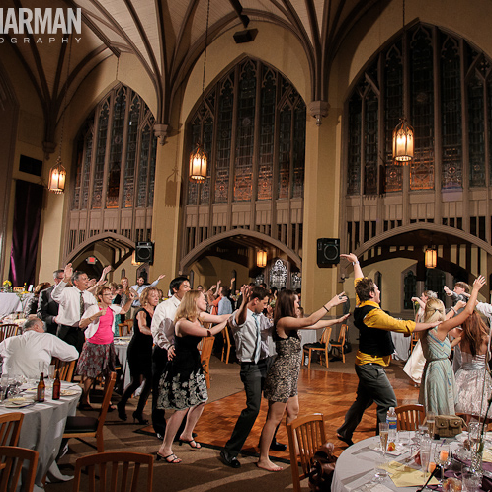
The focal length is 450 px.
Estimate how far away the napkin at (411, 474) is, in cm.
229.7
